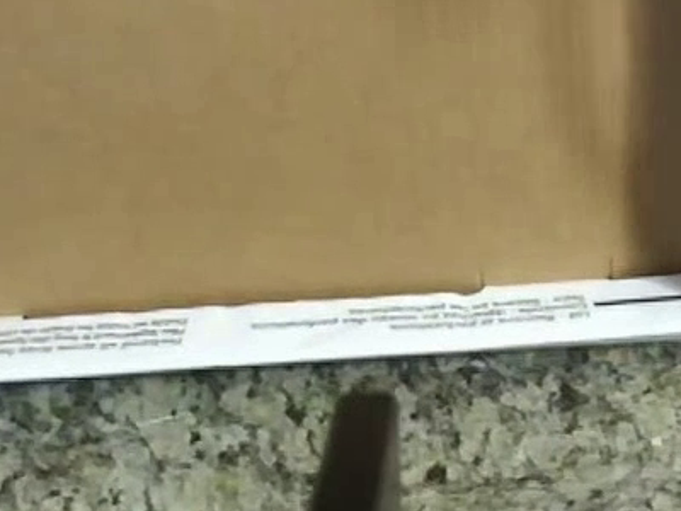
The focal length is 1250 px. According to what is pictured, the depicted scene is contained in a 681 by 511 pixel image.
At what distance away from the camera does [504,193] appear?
0.411 m

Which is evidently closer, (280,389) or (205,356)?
(205,356)

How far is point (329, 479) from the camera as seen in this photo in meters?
0.135

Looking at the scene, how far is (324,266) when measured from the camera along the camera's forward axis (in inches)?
16.67

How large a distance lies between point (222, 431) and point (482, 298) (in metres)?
0.107

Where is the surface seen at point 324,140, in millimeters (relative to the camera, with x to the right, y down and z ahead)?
(-4, -37, 408)

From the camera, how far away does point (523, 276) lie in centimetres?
42.2

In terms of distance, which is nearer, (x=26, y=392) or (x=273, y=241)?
(x=273, y=241)

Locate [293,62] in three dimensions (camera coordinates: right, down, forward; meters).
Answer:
(-0.014, -0.060, 0.400)

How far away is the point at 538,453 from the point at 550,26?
0.157 metres

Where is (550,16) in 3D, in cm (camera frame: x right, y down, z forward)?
(6.6, -7.5, 39.0)

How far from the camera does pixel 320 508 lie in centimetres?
12.9

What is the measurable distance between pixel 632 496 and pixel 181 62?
0.681ft

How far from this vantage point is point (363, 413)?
0.150 metres

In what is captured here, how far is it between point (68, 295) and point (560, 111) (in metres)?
0.175

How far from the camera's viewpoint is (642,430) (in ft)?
1.462

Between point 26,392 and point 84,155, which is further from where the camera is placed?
point 26,392

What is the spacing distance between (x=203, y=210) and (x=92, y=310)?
53 millimetres

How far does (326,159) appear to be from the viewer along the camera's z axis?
1.347ft

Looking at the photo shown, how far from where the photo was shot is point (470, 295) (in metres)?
0.420

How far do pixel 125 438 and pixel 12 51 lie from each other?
13.9cm
